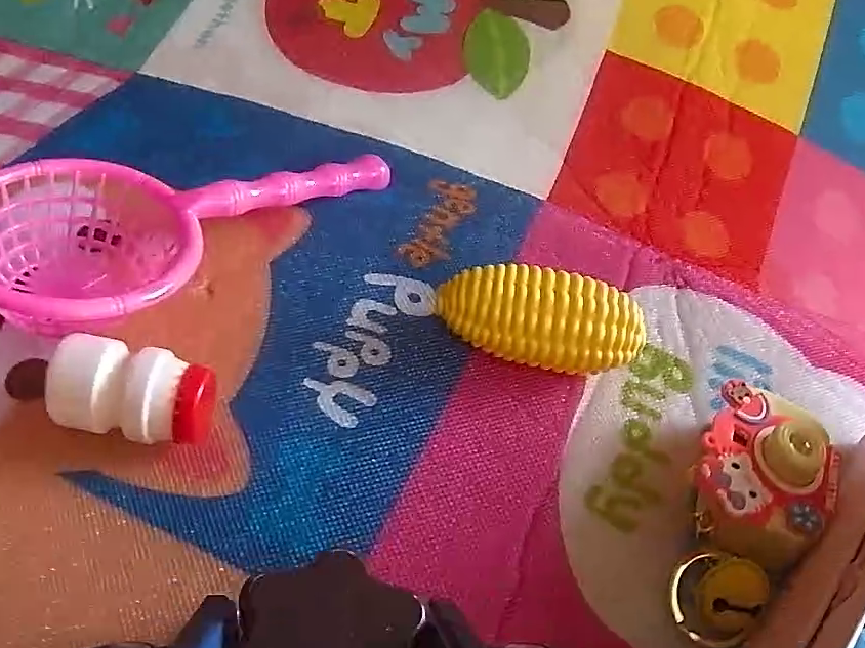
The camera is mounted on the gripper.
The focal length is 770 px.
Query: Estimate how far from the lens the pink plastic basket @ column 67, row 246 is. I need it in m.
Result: approx. 0.243 m
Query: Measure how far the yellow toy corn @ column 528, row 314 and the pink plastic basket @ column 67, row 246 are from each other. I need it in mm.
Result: approx. 152 mm
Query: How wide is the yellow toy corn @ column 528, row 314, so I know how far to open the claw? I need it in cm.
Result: approx. 2.9 cm
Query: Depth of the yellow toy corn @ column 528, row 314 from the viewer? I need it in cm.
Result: approx. 21.8 cm
